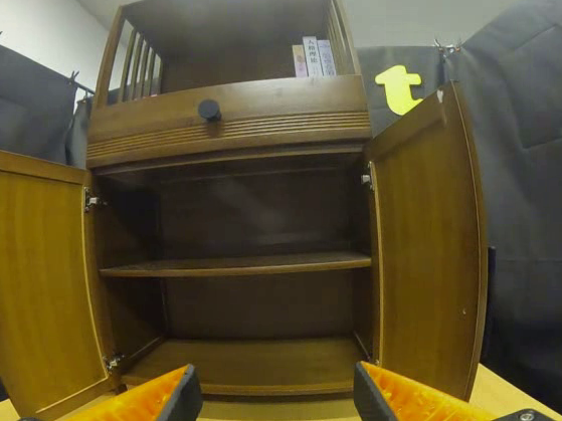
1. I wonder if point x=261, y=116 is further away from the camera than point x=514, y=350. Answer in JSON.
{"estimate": false}
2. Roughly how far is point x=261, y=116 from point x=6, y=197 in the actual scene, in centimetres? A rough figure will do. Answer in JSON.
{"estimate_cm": 45}
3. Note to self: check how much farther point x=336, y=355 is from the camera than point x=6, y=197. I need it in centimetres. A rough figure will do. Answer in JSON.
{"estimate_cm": 37}
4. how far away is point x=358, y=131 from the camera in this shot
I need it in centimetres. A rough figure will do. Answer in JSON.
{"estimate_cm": 55}
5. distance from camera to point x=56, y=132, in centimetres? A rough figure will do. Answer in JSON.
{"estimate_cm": 115}
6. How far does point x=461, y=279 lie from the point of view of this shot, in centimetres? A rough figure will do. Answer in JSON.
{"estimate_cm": 28}
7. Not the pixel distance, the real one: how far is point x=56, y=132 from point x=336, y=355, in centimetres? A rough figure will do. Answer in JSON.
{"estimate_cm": 146}
